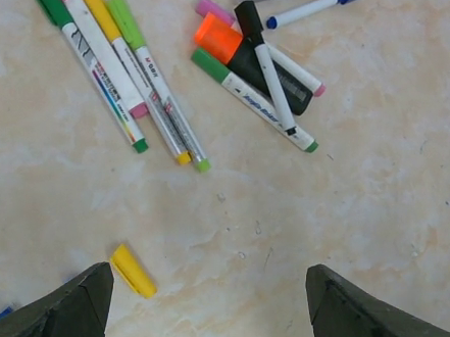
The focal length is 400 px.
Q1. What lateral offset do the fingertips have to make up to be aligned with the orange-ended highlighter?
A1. Right 0.5 centimetres.

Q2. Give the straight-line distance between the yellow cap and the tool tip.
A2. 13.7 centimetres.

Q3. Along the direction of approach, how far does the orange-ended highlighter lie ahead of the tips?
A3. 21.6 centimetres.

